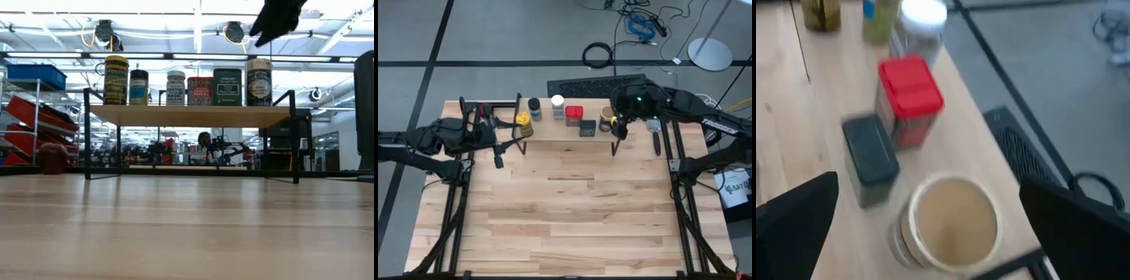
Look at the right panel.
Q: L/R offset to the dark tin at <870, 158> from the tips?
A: Left 4cm.
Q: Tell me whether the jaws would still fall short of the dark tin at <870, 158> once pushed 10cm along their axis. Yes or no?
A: No.
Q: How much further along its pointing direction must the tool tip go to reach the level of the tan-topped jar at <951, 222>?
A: 3cm.
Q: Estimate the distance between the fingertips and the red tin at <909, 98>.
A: 12cm.
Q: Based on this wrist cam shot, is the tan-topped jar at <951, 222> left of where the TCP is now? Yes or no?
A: No.
